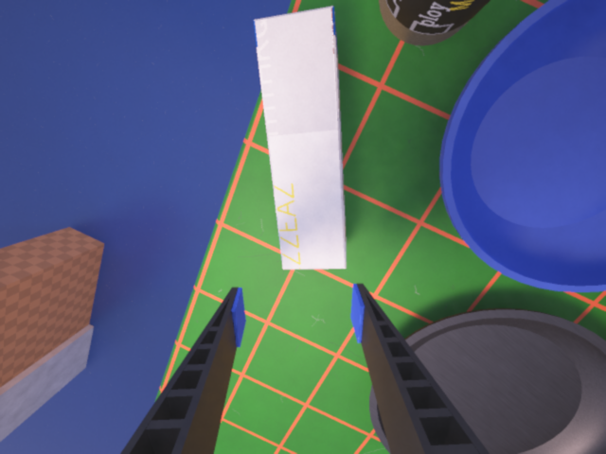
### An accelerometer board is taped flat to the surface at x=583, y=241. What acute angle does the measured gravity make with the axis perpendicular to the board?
41°

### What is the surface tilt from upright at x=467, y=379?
90°

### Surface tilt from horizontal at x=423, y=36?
89°

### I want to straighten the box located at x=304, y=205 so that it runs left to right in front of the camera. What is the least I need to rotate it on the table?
85°

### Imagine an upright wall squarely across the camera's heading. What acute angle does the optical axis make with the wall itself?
19°

